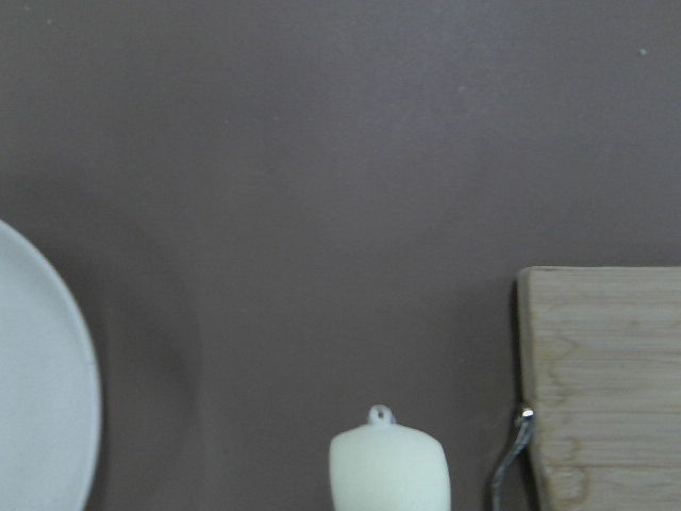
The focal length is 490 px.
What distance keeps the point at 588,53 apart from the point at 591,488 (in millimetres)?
210

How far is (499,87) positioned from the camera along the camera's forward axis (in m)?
0.25

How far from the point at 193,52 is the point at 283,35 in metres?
0.05

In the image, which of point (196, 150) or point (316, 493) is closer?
point (316, 493)

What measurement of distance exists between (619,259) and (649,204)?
0.03 metres

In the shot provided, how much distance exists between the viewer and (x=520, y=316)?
0.23 meters

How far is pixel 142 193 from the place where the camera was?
24.7 centimetres

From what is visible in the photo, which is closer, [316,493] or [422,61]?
[316,493]

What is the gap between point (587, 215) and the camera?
0.794ft

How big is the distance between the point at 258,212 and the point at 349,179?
4.9cm

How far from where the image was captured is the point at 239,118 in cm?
25.2

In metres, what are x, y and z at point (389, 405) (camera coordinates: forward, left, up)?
(0.234, -0.023, -0.072)

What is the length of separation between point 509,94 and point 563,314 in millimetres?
114

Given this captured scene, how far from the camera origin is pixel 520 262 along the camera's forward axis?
0.24 m

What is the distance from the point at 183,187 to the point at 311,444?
0.459 ft

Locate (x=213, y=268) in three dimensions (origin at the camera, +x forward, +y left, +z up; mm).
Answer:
(242, 63, -7)

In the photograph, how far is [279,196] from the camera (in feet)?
0.81

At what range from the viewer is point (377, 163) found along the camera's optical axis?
0.25m

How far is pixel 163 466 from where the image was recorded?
23.1 cm

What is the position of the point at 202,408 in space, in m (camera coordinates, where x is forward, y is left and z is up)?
(0.234, 0.066, -0.074)
